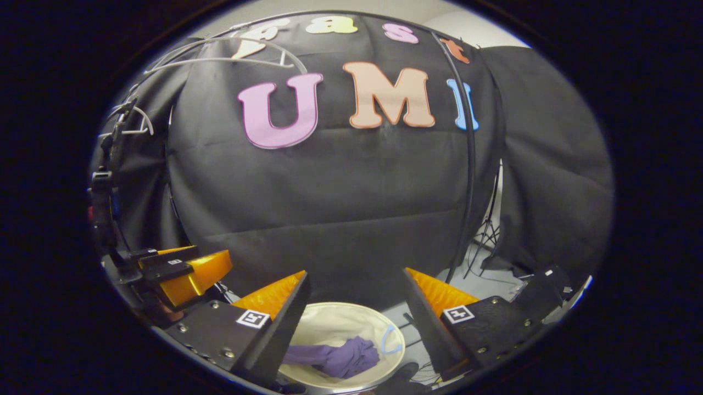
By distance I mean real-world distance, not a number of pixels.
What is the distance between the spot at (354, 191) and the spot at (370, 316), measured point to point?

48 centimetres

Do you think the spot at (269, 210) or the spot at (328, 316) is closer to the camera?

the spot at (328, 316)

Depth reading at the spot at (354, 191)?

60 centimetres

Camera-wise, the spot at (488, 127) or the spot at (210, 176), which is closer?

the spot at (210, 176)

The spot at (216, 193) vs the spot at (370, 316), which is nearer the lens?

the spot at (370, 316)

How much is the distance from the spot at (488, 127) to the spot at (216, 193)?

124 centimetres

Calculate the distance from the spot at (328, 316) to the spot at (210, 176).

69 centimetres

